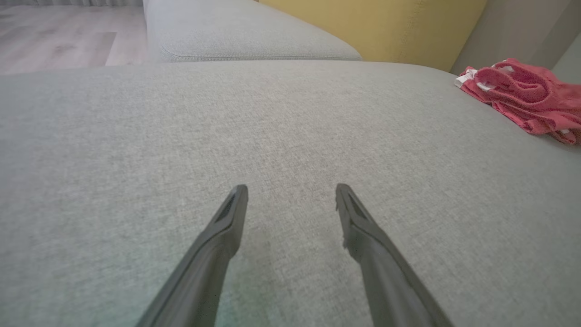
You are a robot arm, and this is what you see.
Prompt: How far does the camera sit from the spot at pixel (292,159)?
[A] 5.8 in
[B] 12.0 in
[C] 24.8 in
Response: A

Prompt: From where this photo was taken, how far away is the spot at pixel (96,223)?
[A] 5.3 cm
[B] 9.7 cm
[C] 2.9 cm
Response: B

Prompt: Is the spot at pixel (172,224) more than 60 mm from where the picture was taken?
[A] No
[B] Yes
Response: B

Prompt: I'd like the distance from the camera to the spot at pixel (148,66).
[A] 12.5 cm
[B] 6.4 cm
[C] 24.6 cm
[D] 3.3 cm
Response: C

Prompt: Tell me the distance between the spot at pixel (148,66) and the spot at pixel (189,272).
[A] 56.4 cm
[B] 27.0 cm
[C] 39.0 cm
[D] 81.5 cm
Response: B

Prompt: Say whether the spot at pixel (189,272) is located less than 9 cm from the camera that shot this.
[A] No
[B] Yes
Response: B

